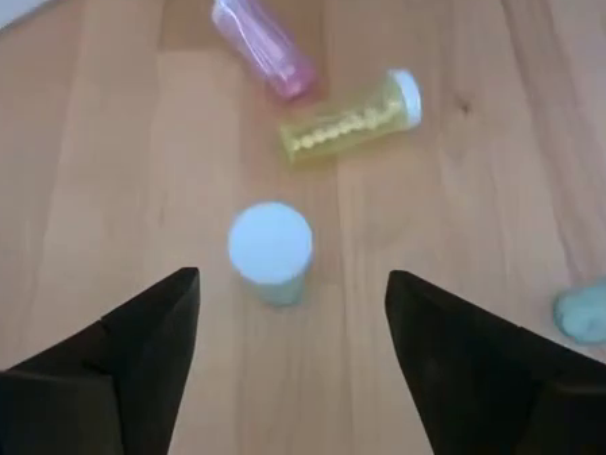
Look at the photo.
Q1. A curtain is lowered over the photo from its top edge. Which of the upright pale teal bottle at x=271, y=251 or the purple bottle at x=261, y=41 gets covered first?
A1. the purple bottle

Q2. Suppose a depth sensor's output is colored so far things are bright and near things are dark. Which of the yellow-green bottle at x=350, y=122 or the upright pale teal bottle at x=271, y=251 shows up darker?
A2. the upright pale teal bottle

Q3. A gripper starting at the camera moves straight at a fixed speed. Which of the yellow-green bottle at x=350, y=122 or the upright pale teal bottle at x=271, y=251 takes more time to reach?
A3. the yellow-green bottle

